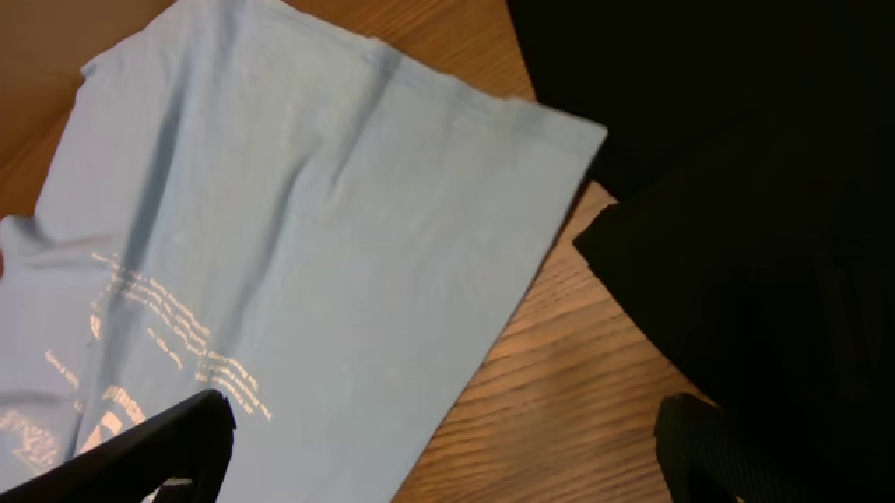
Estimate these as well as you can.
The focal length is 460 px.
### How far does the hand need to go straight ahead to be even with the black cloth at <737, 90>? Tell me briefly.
Estimated 165mm.

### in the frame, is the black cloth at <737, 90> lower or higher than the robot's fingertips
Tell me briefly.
In the frame, the black cloth at <737, 90> appears higher than the robot's fingertips.

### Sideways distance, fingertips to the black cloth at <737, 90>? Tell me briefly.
145mm right to line up with the black cloth at <737, 90>.

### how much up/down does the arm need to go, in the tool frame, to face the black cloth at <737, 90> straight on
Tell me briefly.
That's 51mm up, gripper frame.

